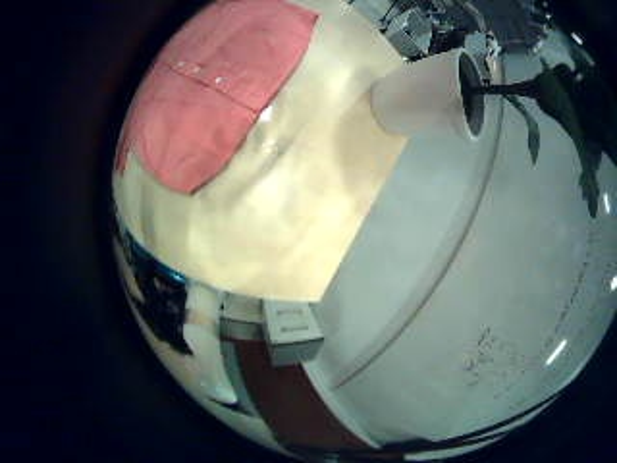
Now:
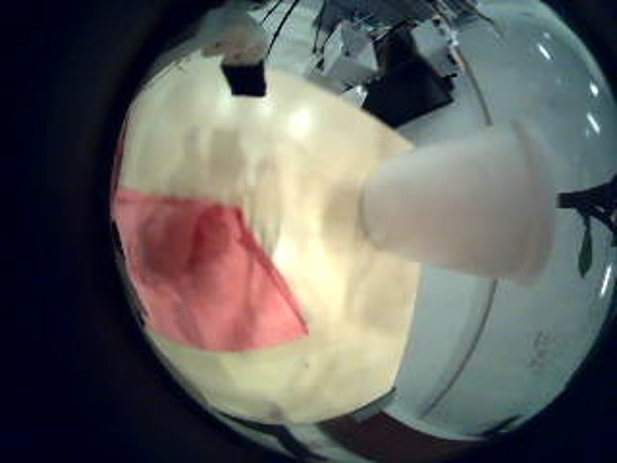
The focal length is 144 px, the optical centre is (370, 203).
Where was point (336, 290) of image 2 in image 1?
[337, 112]
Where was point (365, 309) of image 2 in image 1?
[345, 145]
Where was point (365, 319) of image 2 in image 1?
[340, 154]
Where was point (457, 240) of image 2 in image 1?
[415, 79]
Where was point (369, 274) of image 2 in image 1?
[359, 123]
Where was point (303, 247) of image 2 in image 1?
[336, 78]
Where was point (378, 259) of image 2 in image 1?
[369, 120]
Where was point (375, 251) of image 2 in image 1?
[369, 113]
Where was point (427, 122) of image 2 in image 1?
hidden
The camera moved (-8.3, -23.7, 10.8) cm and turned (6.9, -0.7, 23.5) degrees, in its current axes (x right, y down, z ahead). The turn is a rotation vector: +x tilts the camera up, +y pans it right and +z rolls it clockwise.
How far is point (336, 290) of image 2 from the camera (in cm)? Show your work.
Same point in image 1: (337, 112)
Lens distortion: too large to triangulate
Depth by eye ≈ 18.0 cm
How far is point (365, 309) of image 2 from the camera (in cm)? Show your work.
Same point in image 1: (345, 145)
Lens distortion: too large to triangulate
Depth by eye ≈ 20.9 cm
